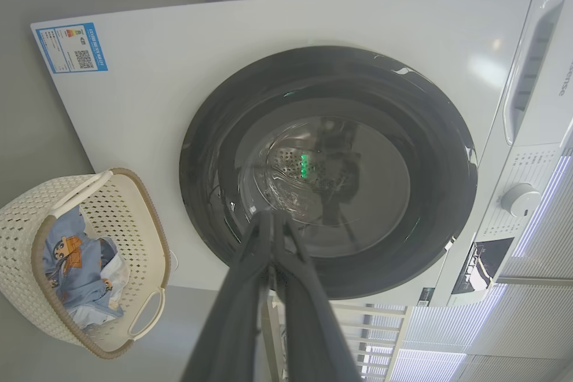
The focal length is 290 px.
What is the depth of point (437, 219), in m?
0.44
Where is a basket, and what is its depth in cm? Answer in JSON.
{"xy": [14, 237], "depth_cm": 33.8}
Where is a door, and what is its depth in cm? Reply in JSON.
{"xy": [326, 174], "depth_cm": 50.5}
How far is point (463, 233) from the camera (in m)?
0.47
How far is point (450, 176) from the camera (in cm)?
40.0
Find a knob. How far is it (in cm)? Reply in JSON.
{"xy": [520, 199], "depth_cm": 41.6}
